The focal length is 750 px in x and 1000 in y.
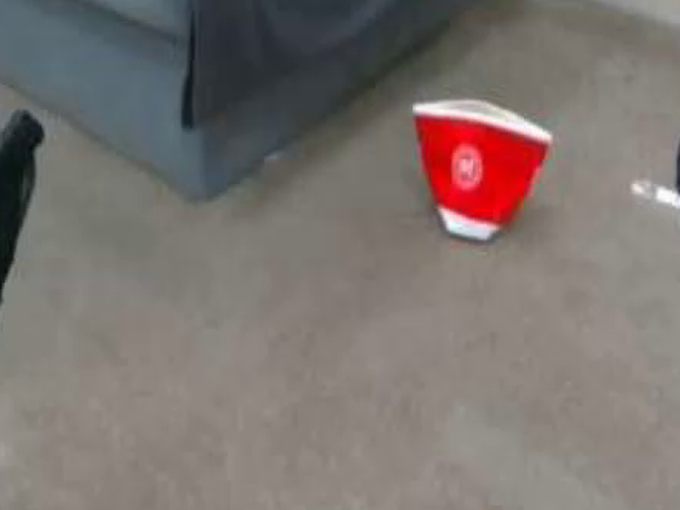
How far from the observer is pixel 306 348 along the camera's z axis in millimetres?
755

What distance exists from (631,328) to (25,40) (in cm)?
84.5

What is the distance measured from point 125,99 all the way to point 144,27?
10.5 cm

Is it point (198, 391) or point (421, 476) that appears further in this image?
point (198, 391)

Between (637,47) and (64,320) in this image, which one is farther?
(637,47)

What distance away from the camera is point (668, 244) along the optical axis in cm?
85.2

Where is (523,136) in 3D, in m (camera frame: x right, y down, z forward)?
(0.197, -0.097, 0.824)

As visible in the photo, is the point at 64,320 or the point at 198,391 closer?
the point at 198,391

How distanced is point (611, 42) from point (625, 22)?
77 millimetres

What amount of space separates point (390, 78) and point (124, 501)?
66.4 centimetres

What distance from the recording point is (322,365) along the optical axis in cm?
73.8

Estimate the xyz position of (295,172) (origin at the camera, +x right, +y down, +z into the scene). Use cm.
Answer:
(-5.8, -8.0, 96.9)

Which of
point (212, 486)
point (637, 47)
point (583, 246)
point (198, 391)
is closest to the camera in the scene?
point (212, 486)

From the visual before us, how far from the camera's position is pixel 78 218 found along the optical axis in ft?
2.983

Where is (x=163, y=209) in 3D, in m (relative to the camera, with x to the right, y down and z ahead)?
(-0.218, -0.042, 0.915)

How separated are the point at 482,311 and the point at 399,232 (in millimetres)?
135

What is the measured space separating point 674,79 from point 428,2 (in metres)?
0.370

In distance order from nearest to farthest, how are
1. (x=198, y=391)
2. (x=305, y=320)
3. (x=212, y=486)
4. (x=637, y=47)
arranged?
1. (x=212, y=486)
2. (x=198, y=391)
3. (x=305, y=320)
4. (x=637, y=47)

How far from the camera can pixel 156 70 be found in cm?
86.1

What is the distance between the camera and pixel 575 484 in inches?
25.31

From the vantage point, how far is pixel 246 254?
2.810 ft

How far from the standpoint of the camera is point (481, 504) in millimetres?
629

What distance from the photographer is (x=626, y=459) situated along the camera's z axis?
657 millimetres
